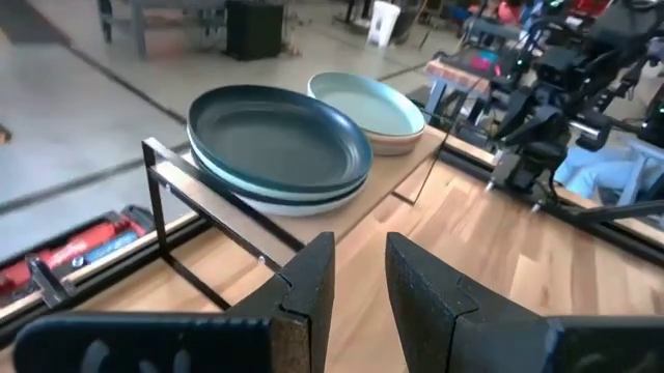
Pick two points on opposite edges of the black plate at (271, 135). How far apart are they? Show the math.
True size ≈ 18.7 cm
Opposite edges: (189, 119), (372, 160)
Size in the image = √((372 − 189)² + (160 − 119)²) = 188 px
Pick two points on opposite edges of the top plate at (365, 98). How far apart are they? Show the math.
True size ≈ 18.3 cm
Opposite edges: (314, 77), (421, 130)
Size in the image = √((421 − 314)² + (130 − 77)²) = 119 px
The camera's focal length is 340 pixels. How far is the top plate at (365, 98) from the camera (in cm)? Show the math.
Depth = focal length × true size ÷ size in the image = 340 × 18.3 ÷ 119 = 52.3 cm
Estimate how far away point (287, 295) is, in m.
0.06
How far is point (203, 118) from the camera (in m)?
0.34
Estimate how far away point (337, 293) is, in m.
0.45
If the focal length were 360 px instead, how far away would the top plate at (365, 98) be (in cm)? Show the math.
Depth = focal length × true size ÷ size in the image = 360 × 18.3 ÷ 119 = 55.4 cm
